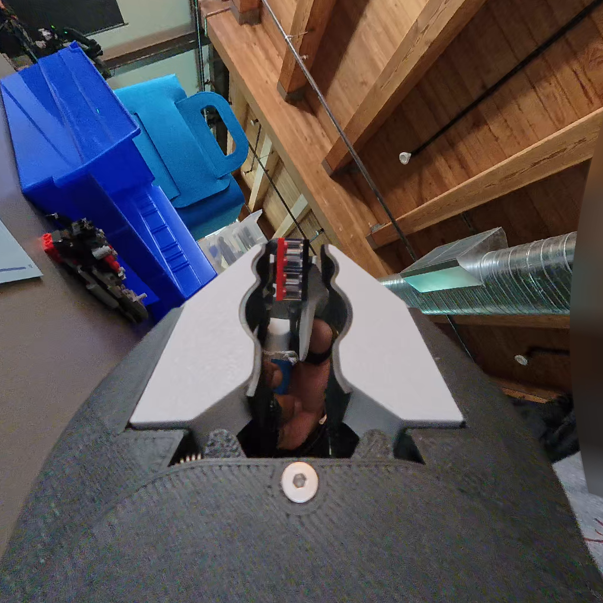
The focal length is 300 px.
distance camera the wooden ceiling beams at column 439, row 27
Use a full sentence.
The distance between the lens and the wooden ceiling beams at column 439, row 27 is 194.7 centimeters.
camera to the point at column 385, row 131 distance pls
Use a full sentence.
The estimated depth of the point at column 385, row 131 from the camera is 325.6 centimeters.
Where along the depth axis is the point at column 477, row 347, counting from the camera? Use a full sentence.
Relative to the camera, the point at column 477, row 347 sits at a depth of 397.3 centimeters.
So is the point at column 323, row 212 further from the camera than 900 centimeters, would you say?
no
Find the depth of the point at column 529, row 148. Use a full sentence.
The point at column 529, row 148 lies at roughly 195.1 centimeters from the camera.
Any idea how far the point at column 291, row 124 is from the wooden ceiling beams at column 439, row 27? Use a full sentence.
The Euclidean distance from the point at column 291, row 124 to the wooden ceiling beams at column 439, row 27 measures 246.4 centimeters.
